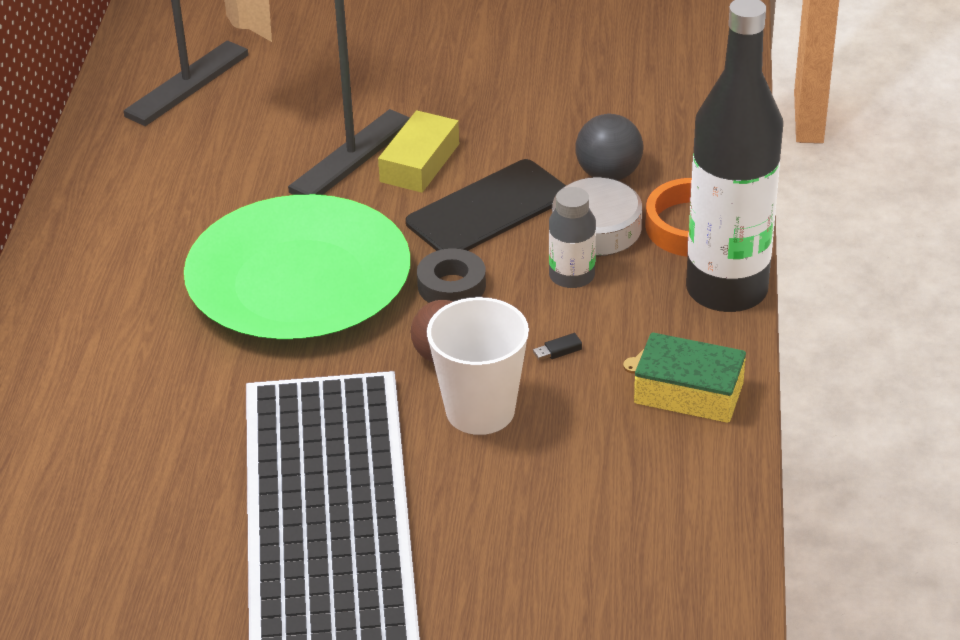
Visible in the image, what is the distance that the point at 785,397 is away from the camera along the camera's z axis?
111.59 inches

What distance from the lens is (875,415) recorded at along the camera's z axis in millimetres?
2803

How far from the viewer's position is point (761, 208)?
176.3 cm

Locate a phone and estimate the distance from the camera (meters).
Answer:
(486, 207), 1.946 meters

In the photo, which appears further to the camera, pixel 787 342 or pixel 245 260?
pixel 787 342

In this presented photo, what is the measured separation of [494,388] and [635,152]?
14.84 inches

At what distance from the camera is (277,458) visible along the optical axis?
5.529 feet

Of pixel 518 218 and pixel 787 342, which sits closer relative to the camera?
pixel 518 218

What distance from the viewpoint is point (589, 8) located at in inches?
87.62

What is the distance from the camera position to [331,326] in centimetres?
180.5

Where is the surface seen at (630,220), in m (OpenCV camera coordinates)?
(0.141, -0.093, 1.885)

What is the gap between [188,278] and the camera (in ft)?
6.07

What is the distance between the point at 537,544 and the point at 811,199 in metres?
1.67

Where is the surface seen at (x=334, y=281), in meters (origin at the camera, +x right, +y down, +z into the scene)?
(-0.136, -0.036, 1.874)

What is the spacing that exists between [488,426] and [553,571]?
0.542ft

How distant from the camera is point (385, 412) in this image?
5.643 ft

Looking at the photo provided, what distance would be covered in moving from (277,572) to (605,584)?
0.26 m

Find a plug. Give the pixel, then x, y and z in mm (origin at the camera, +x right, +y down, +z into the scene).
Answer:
(558, 347), at (70, 24, 1788)
